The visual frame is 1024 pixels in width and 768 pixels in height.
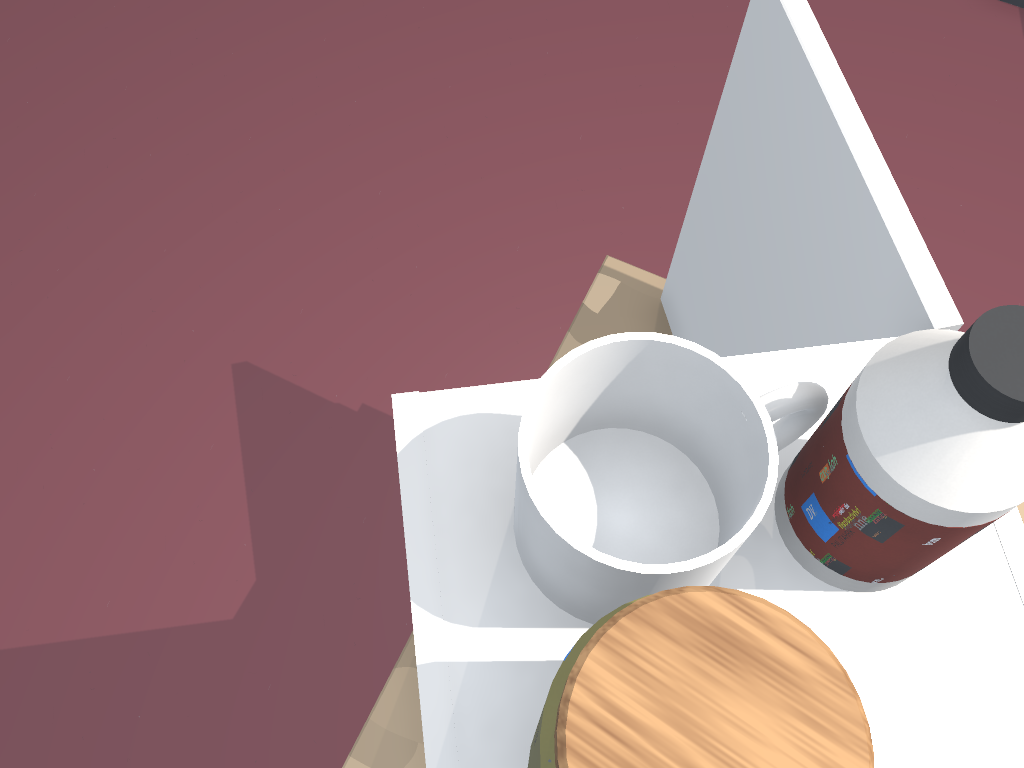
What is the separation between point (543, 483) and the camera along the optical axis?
38.9 cm

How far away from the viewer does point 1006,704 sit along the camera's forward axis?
35.9 cm

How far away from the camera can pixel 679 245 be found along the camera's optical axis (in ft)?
2.507

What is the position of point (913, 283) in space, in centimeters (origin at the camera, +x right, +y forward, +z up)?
(18.1, 43.9, 4.5)

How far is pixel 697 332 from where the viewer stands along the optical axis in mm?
762

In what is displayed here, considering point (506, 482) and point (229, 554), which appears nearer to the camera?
point (506, 482)

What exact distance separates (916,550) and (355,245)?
143.5cm

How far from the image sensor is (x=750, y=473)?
337mm

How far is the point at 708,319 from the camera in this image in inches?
28.73

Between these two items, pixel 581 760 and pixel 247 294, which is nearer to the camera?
pixel 581 760

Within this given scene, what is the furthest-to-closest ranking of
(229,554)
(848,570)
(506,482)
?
(229,554) → (506,482) → (848,570)

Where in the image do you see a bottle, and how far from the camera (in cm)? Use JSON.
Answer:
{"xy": [911, 456], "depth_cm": 28.8}

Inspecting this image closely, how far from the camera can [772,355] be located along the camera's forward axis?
1.381 ft

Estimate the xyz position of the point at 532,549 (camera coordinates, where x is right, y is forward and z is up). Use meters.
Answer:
(0.007, 0.345, -0.059)

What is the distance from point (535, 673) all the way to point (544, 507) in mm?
89

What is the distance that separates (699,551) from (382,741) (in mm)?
397

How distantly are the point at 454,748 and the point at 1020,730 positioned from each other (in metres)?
0.206

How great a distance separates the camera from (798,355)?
42.1cm
